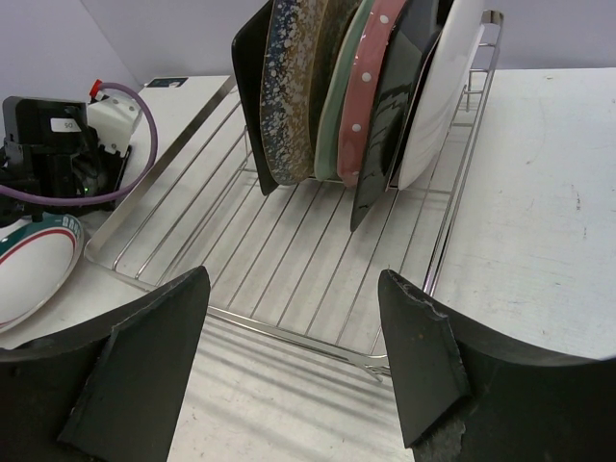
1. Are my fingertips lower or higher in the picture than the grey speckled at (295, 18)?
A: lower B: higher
A: lower
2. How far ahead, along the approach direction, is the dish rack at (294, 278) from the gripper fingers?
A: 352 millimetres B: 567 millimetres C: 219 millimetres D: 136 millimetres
D: 136 millimetres
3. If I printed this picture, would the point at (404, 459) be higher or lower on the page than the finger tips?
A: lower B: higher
A: lower
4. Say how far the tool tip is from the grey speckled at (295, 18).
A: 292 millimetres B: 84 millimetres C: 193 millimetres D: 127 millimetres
C: 193 millimetres
